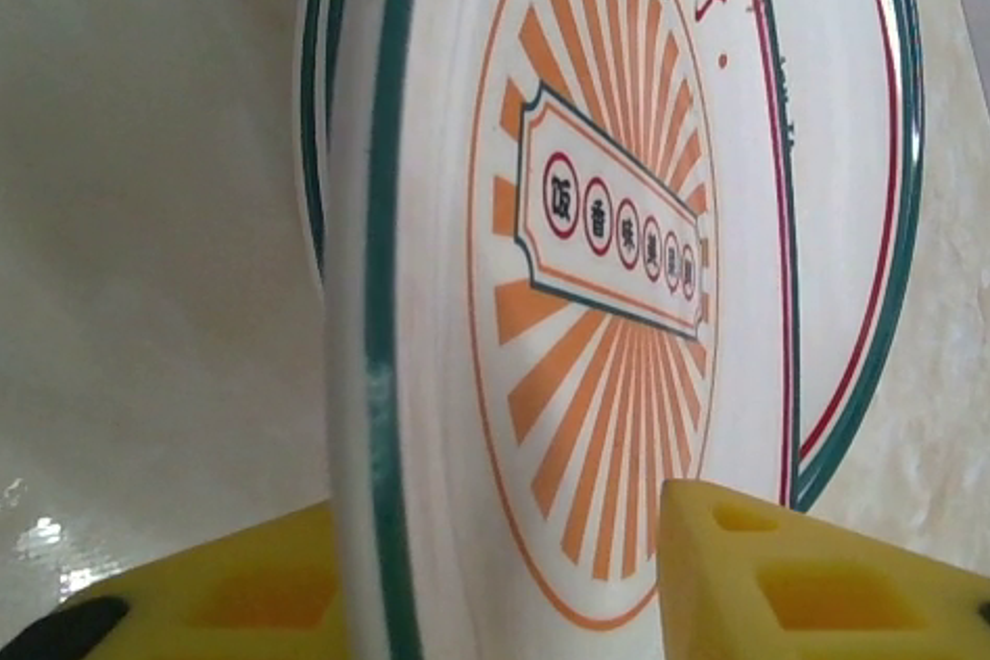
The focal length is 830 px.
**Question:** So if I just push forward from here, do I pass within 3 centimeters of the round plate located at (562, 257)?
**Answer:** yes

